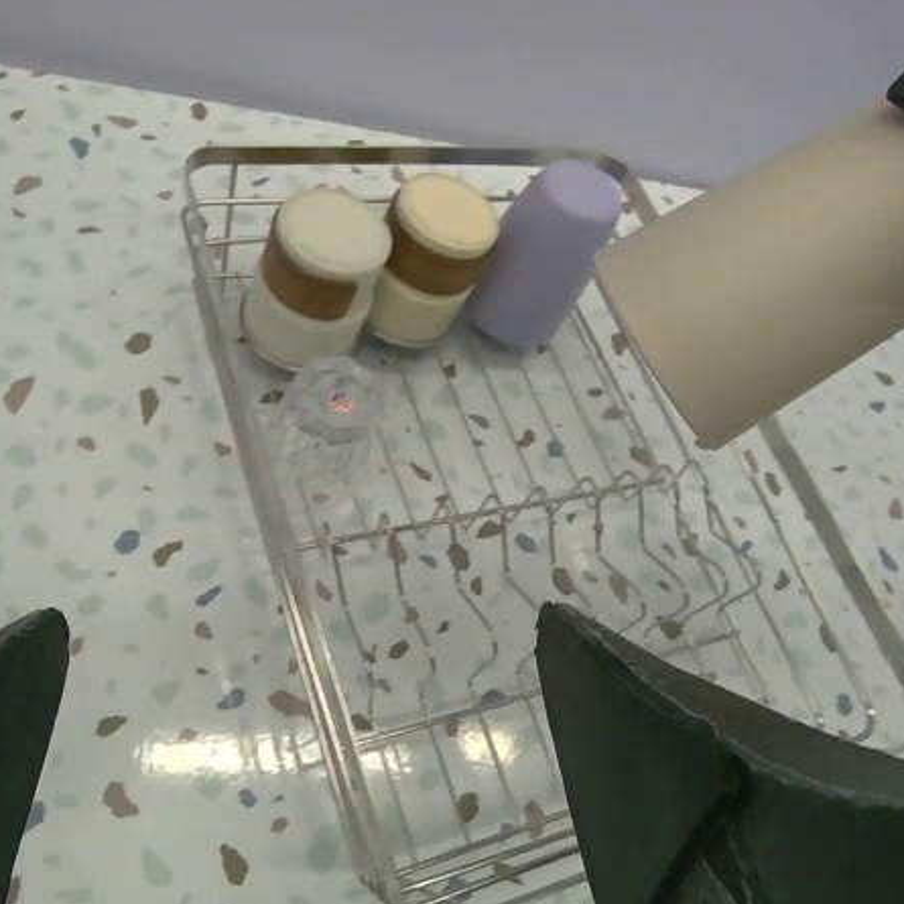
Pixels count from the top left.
Q1. Should the operator aim the camera further left or right to push the beige tumbler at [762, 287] out of the frame sooner?
A1. left

Q2. From the wrist camera's view, if the gripper slides left, is it moving toward or away from the beige tumbler?
A2. away from

